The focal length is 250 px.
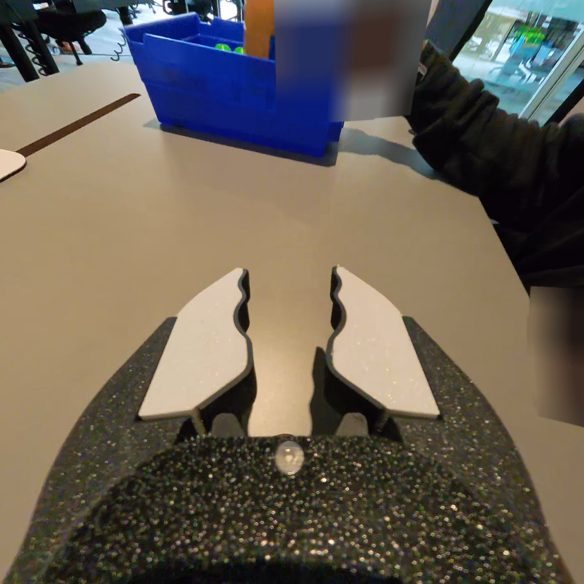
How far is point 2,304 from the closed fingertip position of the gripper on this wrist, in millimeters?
219

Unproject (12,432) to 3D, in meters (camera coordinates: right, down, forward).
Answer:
(-0.157, 0.079, 0.138)

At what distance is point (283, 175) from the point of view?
33.6cm

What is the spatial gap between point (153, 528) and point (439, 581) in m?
0.045

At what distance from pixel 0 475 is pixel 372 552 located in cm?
19.3

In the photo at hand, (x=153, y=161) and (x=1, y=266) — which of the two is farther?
(x=153, y=161)

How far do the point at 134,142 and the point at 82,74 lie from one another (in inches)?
12.08

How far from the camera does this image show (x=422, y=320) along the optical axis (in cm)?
21.7

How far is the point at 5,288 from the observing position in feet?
0.622

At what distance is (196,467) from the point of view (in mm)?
48

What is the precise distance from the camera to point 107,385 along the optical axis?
67 mm

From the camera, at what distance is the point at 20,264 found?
0.669 ft

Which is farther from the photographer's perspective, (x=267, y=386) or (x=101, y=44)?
(x=101, y=44)

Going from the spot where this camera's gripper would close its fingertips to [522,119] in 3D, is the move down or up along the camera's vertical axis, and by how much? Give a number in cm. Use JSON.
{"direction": "up", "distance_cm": 22.1}

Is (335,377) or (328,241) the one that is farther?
(328,241)

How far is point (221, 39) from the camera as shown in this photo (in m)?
0.437

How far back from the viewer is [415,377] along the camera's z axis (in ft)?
0.234

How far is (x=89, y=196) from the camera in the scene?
0.265 meters

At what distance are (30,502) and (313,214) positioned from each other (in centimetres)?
30.3

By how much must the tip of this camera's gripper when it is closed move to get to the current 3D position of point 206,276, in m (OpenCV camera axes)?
(-0.077, -0.004, 0.075)

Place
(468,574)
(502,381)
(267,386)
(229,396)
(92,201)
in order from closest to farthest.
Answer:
(468,574)
(229,396)
(267,386)
(502,381)
(92,201)

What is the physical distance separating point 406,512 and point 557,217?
411 mm

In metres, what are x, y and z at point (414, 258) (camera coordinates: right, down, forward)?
(0.132, -0.036, 0.265)

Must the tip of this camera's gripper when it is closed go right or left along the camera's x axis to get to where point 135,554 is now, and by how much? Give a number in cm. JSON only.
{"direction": "left", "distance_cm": 2.4}

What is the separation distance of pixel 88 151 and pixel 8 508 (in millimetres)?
372

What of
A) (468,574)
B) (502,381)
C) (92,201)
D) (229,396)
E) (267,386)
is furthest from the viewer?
(92,201)

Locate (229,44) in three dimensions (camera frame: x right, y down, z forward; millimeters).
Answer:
(-113, -443, 439)
